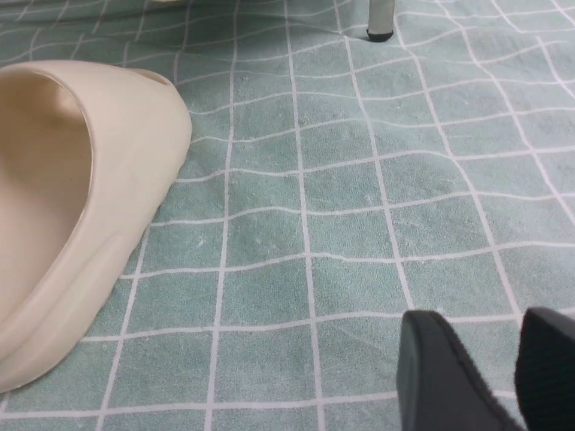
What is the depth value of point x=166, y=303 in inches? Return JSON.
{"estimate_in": 11.4}
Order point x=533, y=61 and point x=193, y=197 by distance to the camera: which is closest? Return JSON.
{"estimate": "point x=193, y=197"}
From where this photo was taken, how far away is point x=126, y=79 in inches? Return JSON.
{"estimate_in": 12.3}
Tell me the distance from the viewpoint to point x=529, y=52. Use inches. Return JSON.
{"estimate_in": 16.5}
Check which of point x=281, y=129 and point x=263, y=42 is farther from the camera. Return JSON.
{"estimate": "point x=263, y=42"}
